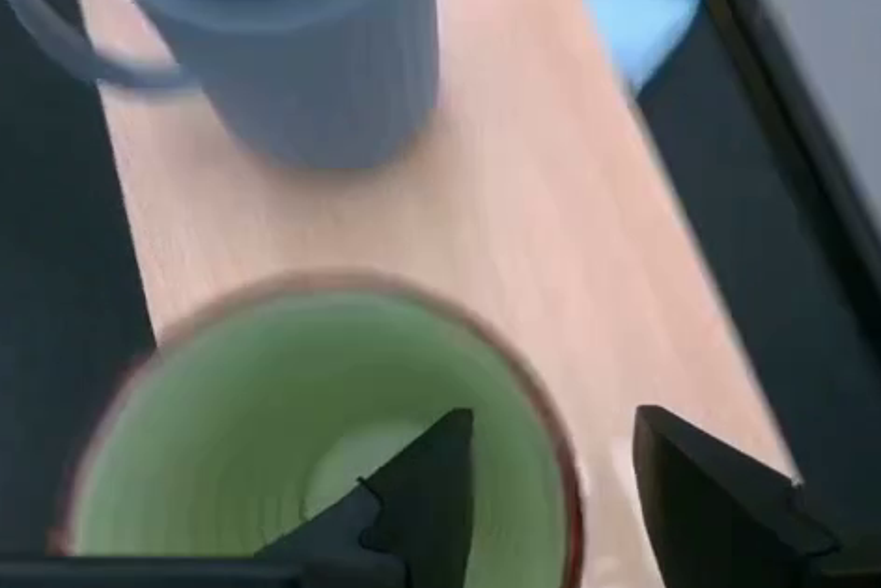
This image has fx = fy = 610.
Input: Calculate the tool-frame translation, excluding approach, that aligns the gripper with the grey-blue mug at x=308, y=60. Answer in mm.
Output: 63 mm to the left, 66 mm up.
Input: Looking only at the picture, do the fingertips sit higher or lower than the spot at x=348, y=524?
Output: Higher.
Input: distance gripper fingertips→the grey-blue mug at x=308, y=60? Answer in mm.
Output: About 126 mm.
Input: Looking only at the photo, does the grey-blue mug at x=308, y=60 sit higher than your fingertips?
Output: Yes.
